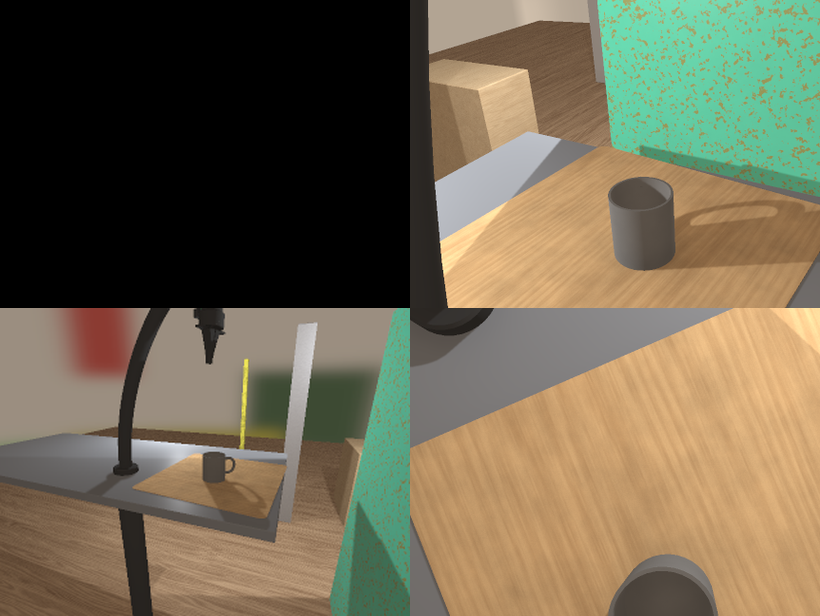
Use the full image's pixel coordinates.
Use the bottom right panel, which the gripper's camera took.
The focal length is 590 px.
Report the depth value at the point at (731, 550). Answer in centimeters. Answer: Somewhere near 48.6 cm.
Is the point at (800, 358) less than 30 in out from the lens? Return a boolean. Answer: True
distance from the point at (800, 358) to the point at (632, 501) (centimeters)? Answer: Around 18.6 cm.
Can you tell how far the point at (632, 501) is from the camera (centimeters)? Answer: The point at (632, 501) sits about 49.9 cm away.
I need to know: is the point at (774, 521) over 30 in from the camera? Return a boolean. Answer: False
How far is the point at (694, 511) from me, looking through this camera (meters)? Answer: It's roughly 0.492 m from the lens.
